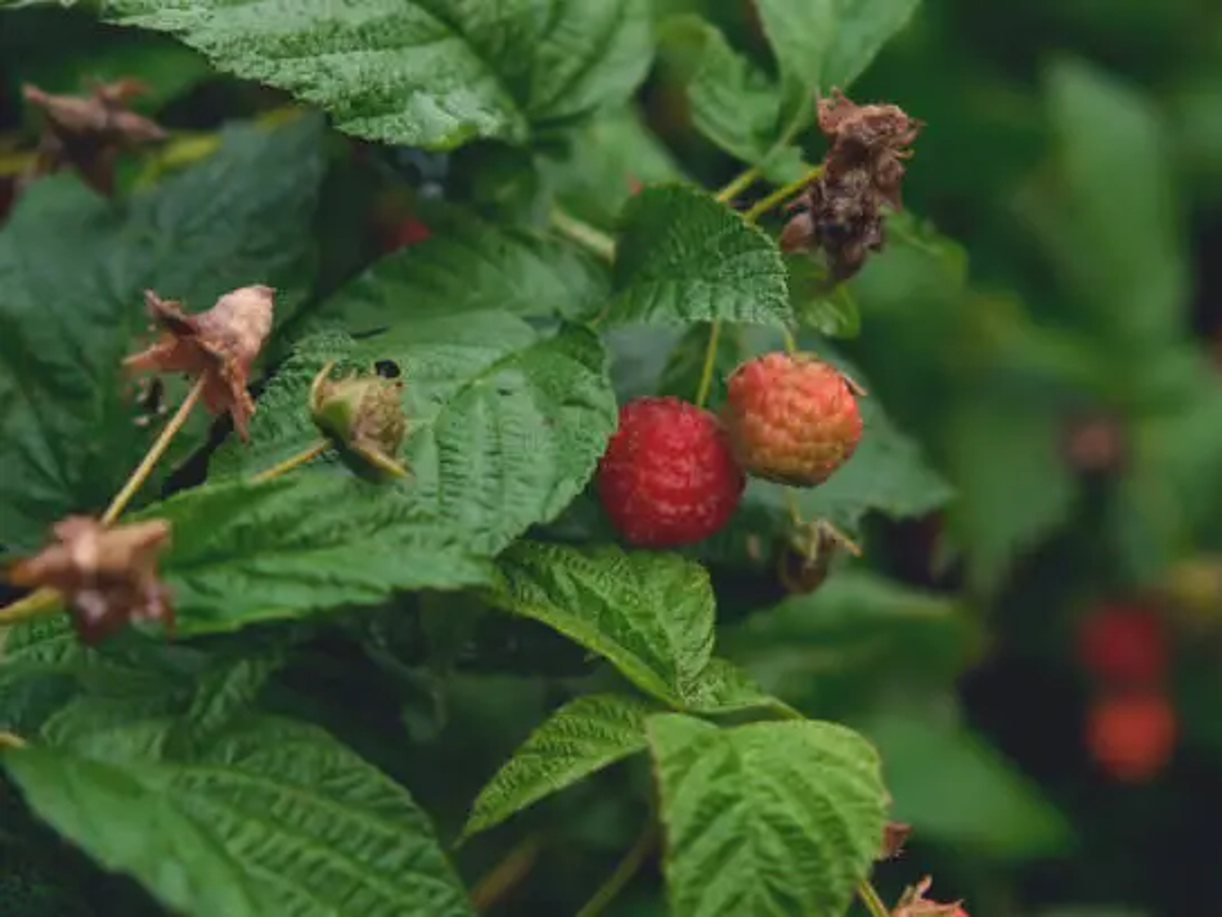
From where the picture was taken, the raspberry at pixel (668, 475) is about thirty-four centimetres away.
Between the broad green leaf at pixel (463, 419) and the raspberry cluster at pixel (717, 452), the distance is three centimetres.
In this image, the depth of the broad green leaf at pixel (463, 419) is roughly thirty-three centimetres.
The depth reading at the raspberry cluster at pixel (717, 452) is thirty-four centimetres.
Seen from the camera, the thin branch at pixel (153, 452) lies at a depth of thirty-two centimetres.
